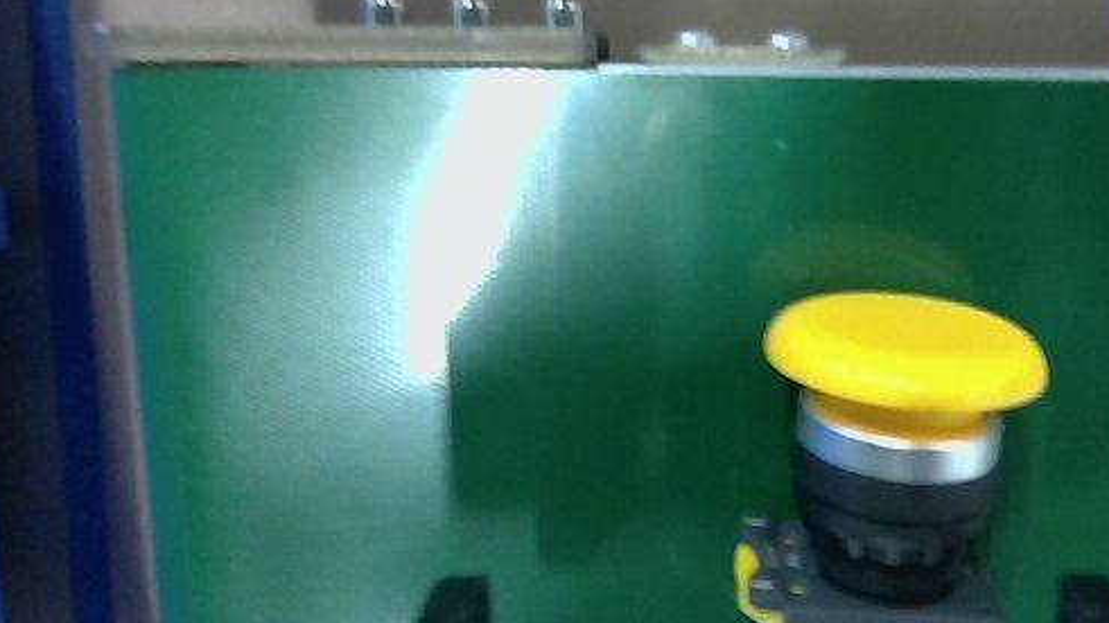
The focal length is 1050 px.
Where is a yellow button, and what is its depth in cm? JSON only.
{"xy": [902, 364], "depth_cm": 15.7}
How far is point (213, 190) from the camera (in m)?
0.166
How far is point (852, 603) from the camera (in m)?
0.162
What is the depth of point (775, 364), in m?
0.170
